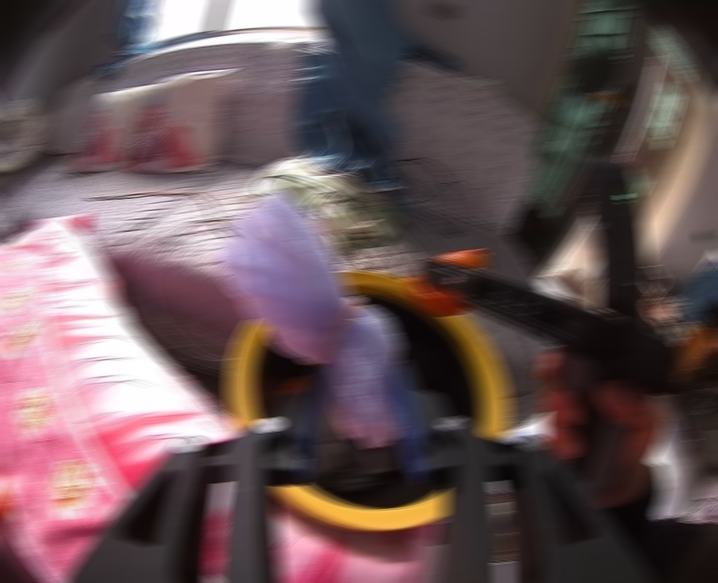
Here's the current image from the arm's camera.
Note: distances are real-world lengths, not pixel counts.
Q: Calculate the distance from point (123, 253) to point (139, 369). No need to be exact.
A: 15 in
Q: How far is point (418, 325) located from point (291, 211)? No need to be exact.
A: 10 in
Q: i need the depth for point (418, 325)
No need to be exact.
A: 13 in
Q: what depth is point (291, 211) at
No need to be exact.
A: 5 in
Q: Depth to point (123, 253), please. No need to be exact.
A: 16 in
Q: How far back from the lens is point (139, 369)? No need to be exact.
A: 8 in
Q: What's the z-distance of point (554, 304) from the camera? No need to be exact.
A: 4 in
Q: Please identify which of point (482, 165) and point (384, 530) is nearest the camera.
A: Point (384, 530)
